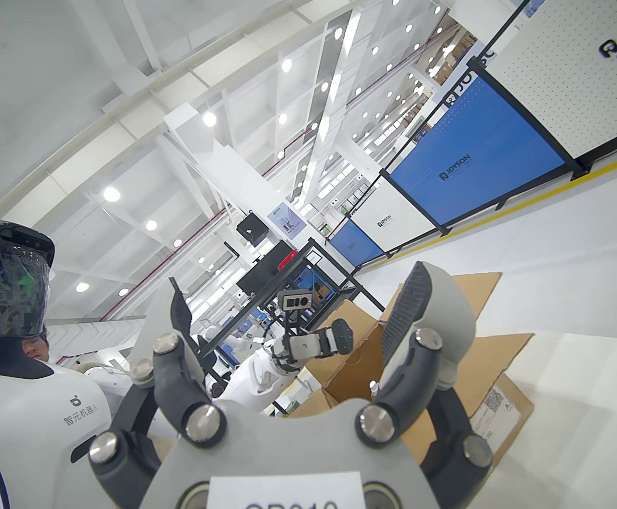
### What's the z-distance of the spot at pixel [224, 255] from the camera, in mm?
6580 mm.

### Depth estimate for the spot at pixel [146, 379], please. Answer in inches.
2.9 in.

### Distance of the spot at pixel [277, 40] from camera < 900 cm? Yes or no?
Yes.

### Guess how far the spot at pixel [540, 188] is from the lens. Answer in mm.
1917 mm.

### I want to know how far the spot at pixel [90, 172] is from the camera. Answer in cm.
389.8 cm.

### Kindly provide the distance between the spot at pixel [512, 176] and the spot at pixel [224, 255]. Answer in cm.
620.3 cm.

